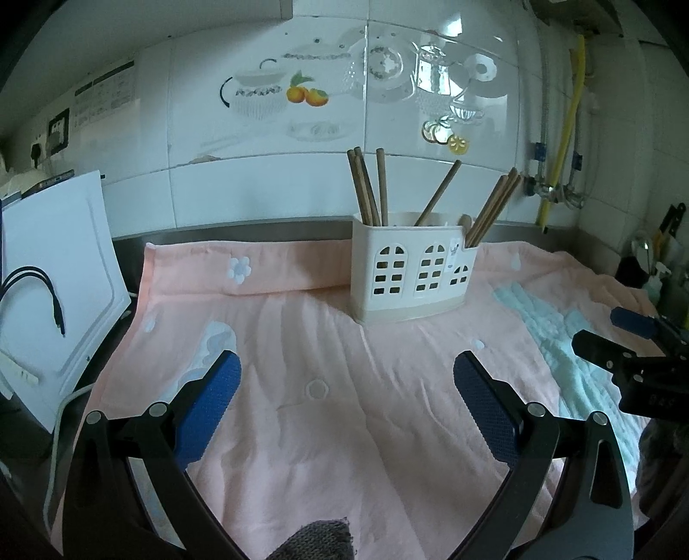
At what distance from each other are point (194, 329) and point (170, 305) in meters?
0.087

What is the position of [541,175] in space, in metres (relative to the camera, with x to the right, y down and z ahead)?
(0.420, -0.222, 0.425)

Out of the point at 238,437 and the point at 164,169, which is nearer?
the point at 238,437

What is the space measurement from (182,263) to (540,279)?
0.722 meters

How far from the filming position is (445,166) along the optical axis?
428 mm

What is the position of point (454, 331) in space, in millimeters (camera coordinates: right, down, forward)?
(155, 77, 358)

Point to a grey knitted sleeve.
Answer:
(319, 540)

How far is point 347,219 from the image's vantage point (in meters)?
0.435

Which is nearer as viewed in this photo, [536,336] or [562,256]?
[536,336]

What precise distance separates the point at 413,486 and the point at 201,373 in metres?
0.260

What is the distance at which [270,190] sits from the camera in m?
0.403

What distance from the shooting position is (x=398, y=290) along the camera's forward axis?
14.03 inches

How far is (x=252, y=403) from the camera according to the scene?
0.241 meters

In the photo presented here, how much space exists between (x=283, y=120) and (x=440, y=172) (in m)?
0.284

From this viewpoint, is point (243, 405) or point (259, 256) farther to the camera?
point (259, 256)

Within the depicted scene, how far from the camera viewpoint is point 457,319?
1.262 feet

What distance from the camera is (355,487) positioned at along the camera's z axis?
169 mm

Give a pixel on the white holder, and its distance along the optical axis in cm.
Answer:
[408, 276], 34.8 cm

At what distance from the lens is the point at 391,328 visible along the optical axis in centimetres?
36.2
